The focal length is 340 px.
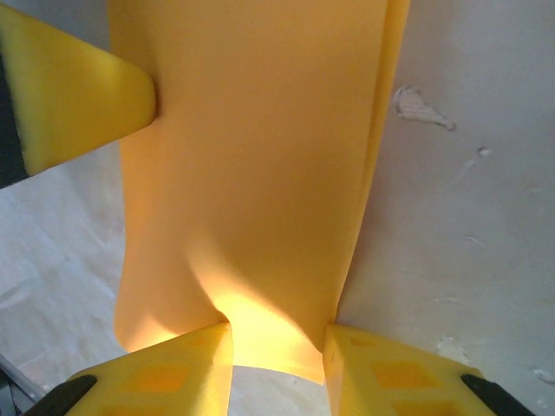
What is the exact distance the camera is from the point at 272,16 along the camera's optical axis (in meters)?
0.08

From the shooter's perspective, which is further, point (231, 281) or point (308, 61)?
point (231, 281)

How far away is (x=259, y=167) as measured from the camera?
9.0 cm

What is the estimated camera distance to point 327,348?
0.292ft

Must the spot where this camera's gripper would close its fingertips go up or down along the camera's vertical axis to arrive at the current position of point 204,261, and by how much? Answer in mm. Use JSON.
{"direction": "up", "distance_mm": 20}

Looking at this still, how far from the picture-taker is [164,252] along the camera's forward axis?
11.8 centimetres

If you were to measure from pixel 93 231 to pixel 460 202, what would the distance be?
13.8 centimetres

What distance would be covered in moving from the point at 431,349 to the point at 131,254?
0.11 m

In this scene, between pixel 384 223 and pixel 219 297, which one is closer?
pixel 384 223

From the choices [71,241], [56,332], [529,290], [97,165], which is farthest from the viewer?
[56,332]

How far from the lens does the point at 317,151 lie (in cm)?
8.1

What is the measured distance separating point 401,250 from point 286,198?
0.03m

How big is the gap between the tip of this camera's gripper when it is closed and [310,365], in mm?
13

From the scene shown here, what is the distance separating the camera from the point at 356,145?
0.248 feet

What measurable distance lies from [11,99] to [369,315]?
95 mm

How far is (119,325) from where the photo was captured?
0.481 ft

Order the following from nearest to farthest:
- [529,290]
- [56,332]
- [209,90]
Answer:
[529,290]
[209,90]
[56,332]

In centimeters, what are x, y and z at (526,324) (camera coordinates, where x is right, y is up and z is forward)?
(4.9, -2.2, 6.7)

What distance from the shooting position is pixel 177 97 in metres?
0.10

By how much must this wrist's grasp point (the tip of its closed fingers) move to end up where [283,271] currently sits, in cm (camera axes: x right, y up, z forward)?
(0.1, 1.9, 0.1)

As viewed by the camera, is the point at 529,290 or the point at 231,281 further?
the point at 231,281

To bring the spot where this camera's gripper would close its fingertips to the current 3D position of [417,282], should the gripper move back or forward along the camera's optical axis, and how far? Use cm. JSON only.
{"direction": "back", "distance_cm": 1.7}

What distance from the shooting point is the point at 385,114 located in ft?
0.23

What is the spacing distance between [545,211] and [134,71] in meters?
0.10

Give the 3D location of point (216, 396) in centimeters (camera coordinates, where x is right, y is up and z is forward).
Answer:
(-1.3, -4.0, 7.3)

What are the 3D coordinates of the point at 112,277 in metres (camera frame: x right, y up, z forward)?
(-0.070, -0.028, 0.145)

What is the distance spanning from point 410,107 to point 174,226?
0.259 ft
